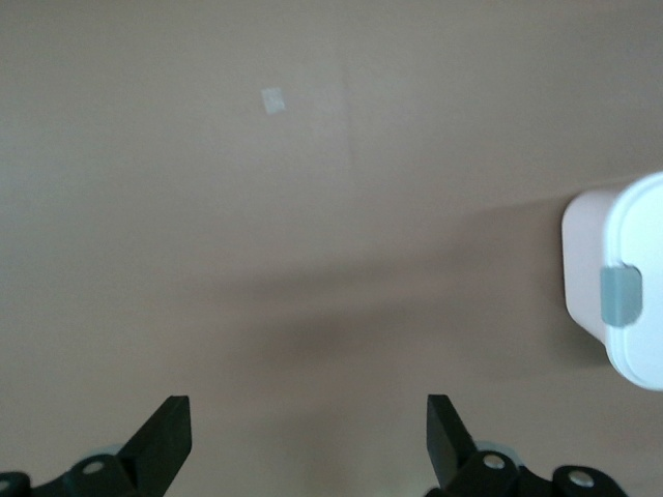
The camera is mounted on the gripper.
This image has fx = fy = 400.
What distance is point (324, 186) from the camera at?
0.535 meters
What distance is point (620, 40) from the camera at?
0.501 meters
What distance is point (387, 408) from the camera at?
0.607 meters
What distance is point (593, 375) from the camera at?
0.595 meters
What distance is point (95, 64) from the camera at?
0.502 meters
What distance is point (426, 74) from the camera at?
0.506 meters
